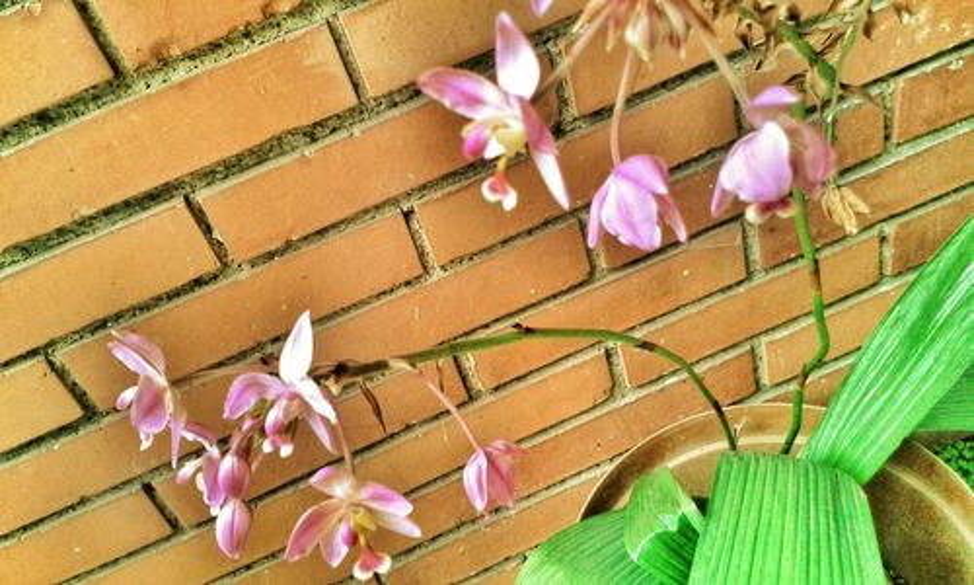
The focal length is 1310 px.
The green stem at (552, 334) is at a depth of 667 mm.
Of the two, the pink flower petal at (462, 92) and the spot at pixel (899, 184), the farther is the spot at pixel (899, 184).
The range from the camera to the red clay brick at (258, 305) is 742 mm.
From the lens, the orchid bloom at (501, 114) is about 593 mm away.
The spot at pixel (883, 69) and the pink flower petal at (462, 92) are 306 mm apart.
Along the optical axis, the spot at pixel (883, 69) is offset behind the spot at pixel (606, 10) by 204 mm.
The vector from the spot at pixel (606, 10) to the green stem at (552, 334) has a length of 177 mm.
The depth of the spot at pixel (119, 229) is 696 mm.
